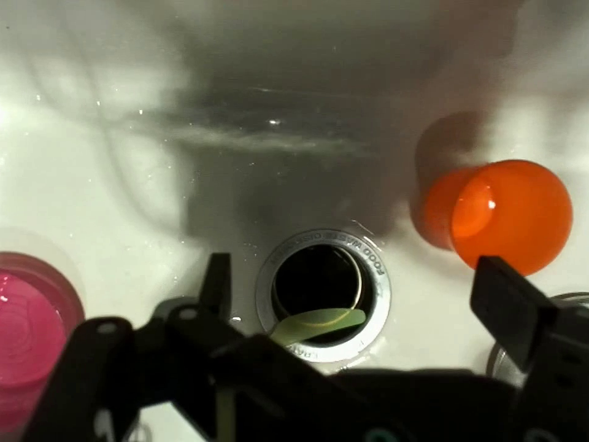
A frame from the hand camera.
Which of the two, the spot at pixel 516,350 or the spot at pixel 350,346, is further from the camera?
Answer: the spot at pixel 350,346
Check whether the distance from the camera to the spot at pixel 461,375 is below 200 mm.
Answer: yes
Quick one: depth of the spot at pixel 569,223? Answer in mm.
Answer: It's about 296 mm away.
